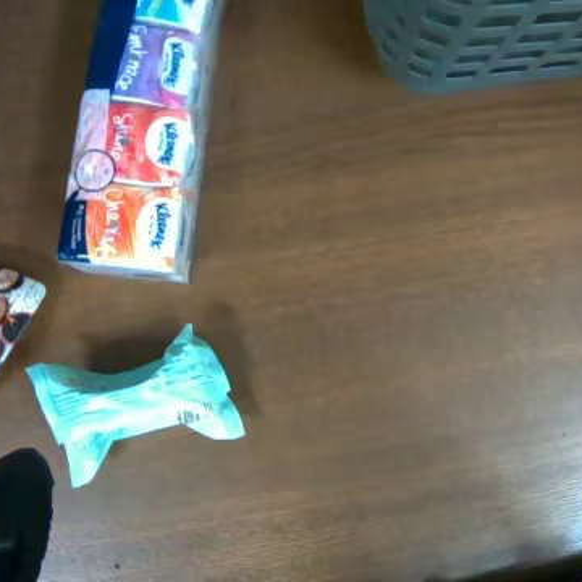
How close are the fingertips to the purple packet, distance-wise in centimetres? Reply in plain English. Something like 32.0 cm.
